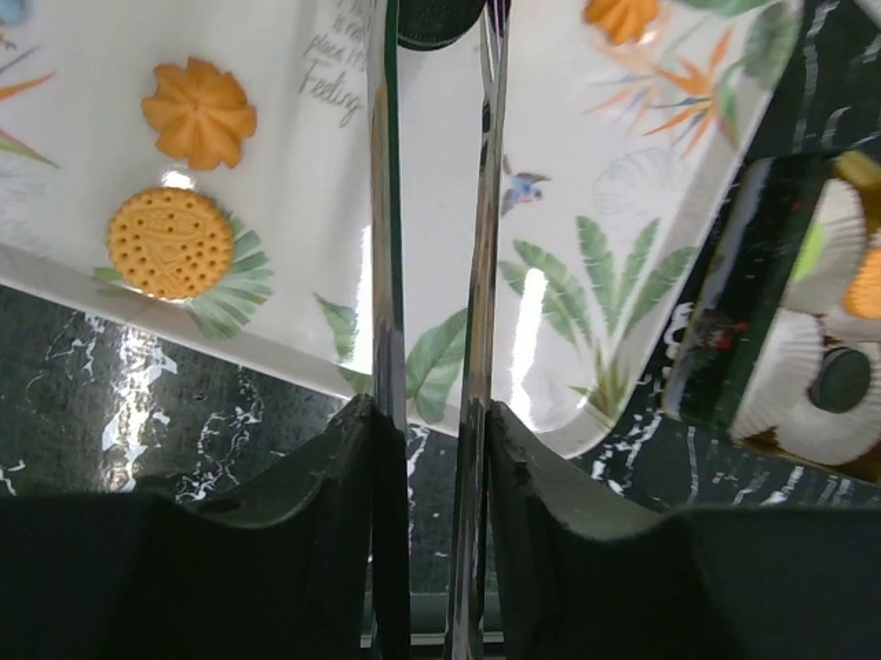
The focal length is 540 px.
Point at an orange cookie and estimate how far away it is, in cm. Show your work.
Location: (170, 237)
Edges: (169, 187), (169, 299)
Span in the image = 299 - 187 = 112 px
Real span ~ 4.6 cm
Depth = focal length * real span / span in the image = 540 * 4.6 / 112 = 22.2 cm
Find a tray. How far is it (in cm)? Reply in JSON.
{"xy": [625, 138], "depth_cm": 28.8}
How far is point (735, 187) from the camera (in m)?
0.322
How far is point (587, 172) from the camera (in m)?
0.285
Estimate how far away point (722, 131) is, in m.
0.303
